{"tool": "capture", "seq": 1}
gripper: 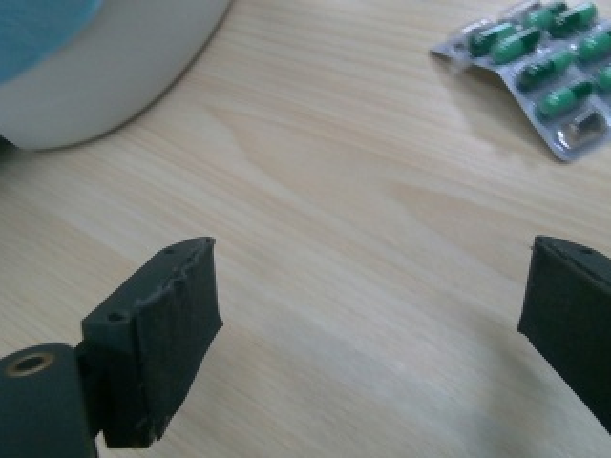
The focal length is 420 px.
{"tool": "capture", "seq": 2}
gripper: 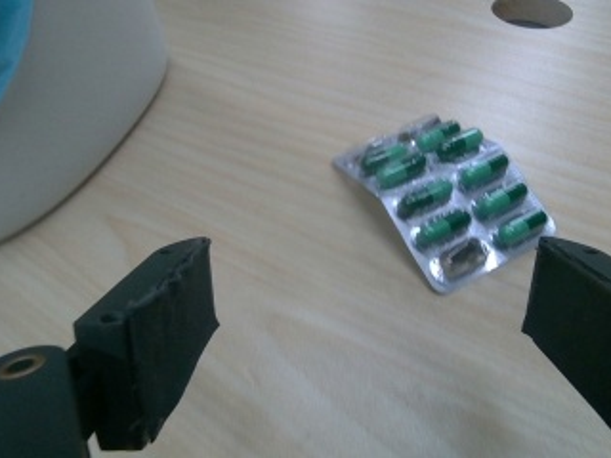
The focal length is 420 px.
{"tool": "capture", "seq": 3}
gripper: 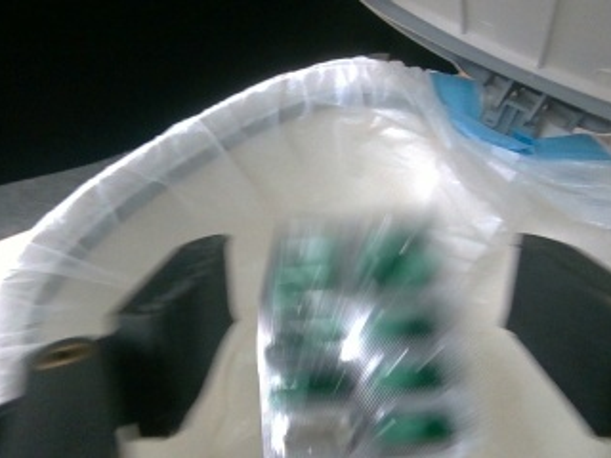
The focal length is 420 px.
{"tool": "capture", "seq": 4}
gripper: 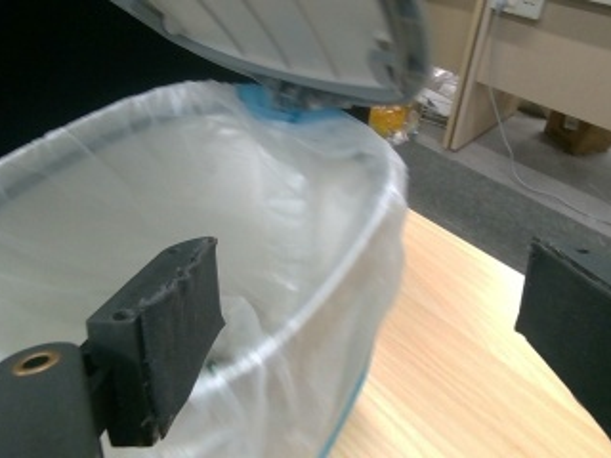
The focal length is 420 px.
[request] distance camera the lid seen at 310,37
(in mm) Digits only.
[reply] 204
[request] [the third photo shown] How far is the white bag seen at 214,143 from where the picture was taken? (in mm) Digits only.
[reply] 173
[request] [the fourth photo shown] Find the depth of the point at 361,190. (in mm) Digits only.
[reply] 232
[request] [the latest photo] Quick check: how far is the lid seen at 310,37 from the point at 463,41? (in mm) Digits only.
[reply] 1601
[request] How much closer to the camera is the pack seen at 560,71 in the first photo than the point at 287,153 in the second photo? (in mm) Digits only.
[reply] 49
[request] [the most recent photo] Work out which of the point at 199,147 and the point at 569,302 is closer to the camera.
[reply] point at 569,302
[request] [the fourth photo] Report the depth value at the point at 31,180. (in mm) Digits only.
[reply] 231
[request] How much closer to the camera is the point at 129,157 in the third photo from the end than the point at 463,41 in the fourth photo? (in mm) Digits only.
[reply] 1347
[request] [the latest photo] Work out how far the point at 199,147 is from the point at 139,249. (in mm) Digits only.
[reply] 81
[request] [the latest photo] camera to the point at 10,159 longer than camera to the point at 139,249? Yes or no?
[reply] No
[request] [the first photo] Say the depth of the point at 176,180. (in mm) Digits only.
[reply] 156
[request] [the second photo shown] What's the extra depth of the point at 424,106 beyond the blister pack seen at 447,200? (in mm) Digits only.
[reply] 56
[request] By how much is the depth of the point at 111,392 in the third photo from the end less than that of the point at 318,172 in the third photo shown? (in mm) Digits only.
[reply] 150
